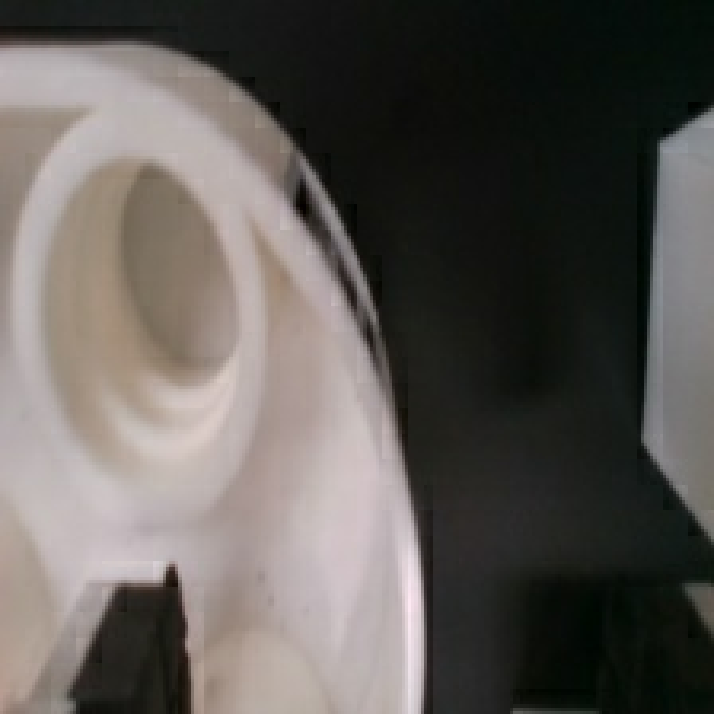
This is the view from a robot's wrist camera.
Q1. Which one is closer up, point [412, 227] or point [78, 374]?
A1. Point [78, 374].

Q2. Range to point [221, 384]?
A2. ~9.2 cm.

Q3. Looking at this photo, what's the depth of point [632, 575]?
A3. ~11.5 cm.

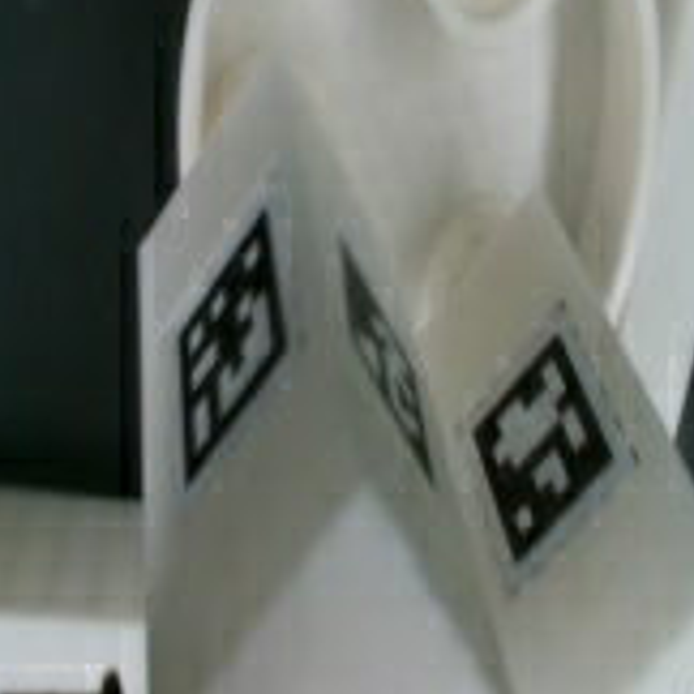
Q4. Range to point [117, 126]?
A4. ~16.1 cm.

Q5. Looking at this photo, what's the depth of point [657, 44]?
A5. ~14.7 cm.

